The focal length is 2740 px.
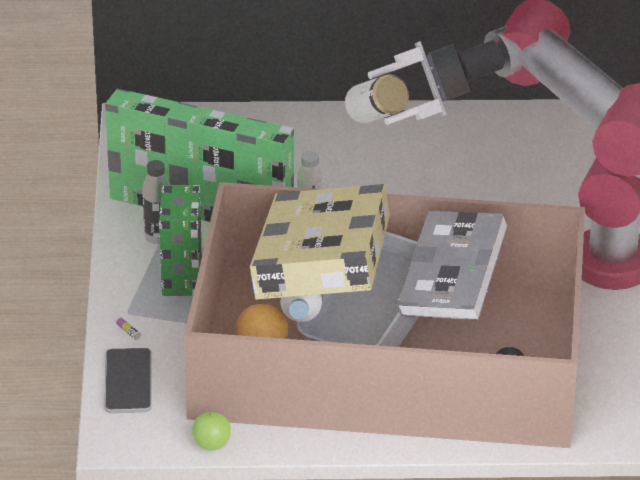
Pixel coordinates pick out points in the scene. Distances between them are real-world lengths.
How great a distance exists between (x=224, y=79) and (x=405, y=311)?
2.692 feet

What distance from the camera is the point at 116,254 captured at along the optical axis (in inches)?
181.95

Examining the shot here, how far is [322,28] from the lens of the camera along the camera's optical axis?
489.5cm

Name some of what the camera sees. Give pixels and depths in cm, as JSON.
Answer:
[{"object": "bottle", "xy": [153, 199], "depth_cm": 458.7}, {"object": "box", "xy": [191, 148], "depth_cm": 461.4}]

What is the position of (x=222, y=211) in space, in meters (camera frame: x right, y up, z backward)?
(-0.160, 0.047, -4.491)

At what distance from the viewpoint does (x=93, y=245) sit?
4.641 metres

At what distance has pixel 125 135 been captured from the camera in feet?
15.255

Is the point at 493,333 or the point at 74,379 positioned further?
the point at 74,379

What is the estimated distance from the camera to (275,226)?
4346 millimetres

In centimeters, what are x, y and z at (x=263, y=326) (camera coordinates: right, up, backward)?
(-8.9, -13.6, -431.3)

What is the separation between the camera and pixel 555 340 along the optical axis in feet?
14.572

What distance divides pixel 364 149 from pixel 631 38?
1.721ft

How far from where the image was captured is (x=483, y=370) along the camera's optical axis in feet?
13.651

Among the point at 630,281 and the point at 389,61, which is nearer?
the point at 630,281

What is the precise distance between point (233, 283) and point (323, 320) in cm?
21.3

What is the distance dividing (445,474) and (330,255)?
382 millimetres

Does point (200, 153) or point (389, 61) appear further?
point (389, 61)

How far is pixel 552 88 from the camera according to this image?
4.589 m
